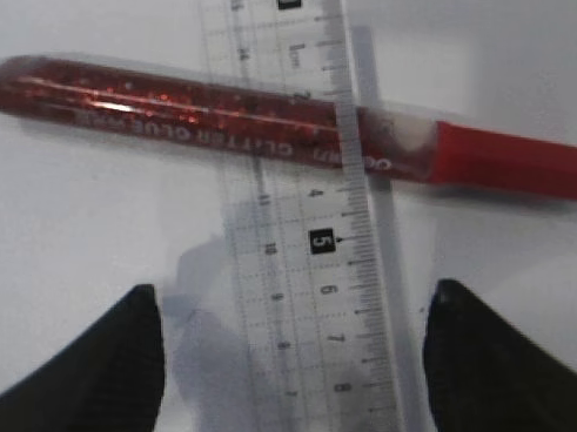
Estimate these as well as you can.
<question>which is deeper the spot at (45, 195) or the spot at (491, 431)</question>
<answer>spot at (45, 195)</answer>
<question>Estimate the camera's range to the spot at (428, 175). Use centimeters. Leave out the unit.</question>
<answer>12.1</answer>
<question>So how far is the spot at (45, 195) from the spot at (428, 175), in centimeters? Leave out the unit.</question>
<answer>8.7</answer>
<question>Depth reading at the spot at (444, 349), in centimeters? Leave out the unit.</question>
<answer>10.8</answer>
